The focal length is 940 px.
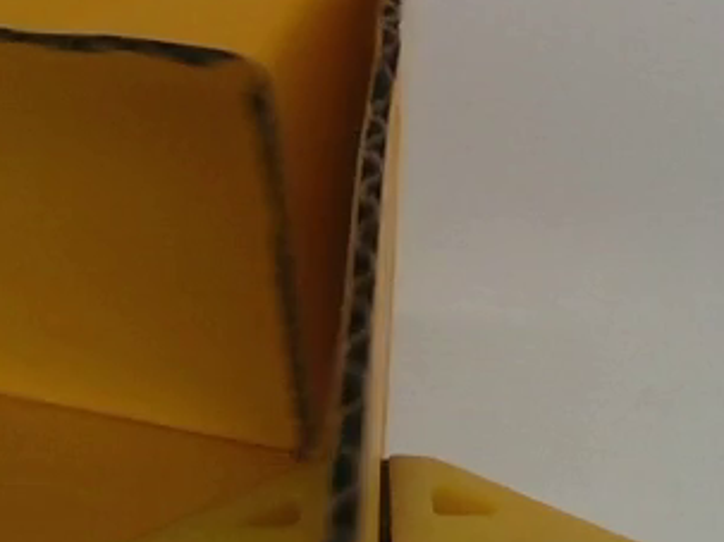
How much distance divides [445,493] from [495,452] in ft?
0.51

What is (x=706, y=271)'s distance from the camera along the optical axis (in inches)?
10.26

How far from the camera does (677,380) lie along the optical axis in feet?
0.83

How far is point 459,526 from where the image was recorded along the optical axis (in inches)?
3.10

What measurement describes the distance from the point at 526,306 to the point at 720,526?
0.08 metres

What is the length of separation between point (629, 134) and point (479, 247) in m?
0.06

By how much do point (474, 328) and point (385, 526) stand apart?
16.0cm

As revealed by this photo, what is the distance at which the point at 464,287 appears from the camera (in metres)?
0.24

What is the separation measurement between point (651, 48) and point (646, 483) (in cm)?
11.9

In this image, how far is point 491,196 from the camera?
0.24 metres

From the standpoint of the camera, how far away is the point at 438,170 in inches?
9.32

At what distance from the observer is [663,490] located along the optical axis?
0.25 m

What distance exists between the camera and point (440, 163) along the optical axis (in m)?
0.24

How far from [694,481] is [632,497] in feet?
0.07

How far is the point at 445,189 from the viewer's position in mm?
237

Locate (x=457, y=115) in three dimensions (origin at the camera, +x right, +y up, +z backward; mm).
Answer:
(25, 40, -240)

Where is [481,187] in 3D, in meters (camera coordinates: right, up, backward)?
(0.031, 0.022, -0.240)

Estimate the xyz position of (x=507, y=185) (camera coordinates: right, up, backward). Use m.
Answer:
(0.038, 0.023, -0.243)
